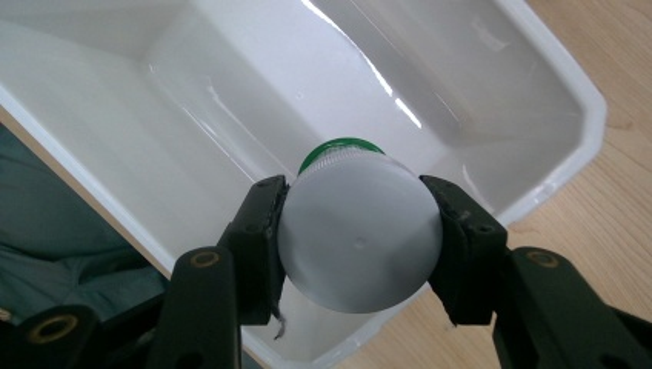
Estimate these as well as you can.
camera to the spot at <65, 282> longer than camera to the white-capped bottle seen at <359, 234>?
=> Yes
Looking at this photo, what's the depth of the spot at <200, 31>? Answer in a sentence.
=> The z-distance from the camera to the spot at <200, 31> is 25.3 cm.
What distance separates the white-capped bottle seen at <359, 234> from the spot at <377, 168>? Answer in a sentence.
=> The straight-line distance between the white-capped bottle seen at <359, 234> and the spot at <377, 168> is 1.7 cm.
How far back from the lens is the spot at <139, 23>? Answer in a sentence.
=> The spot at <139, 23> sits 23.8 cm from the camera.
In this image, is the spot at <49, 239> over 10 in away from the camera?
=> Yes
